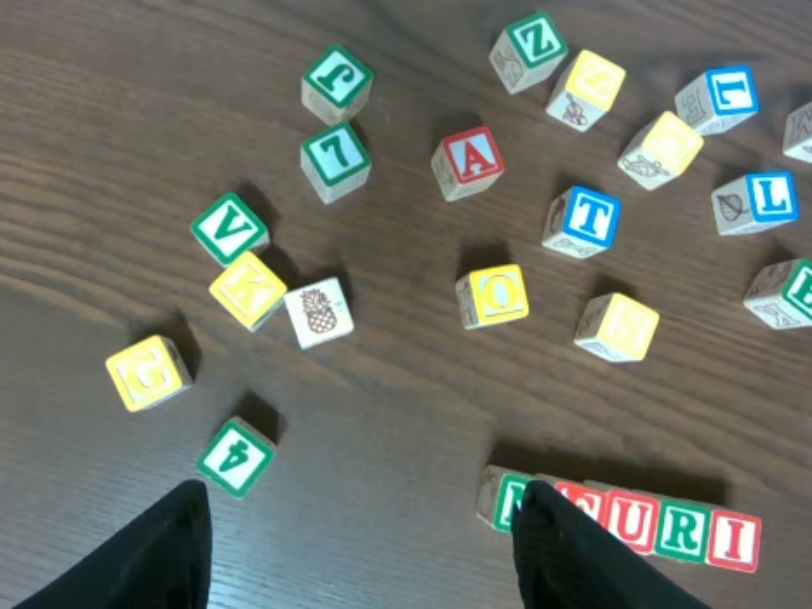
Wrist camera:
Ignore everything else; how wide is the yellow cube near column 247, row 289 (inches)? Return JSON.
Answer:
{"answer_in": 1.3}
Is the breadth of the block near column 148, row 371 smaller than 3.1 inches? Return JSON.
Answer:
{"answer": true}
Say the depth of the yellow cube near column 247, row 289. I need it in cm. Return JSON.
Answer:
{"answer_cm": 29.7}
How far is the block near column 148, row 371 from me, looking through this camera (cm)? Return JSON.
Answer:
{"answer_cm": 28.7}
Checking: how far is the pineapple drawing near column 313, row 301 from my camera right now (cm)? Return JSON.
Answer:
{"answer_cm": 29.9}
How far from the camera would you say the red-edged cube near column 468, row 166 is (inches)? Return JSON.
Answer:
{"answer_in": 12.5}
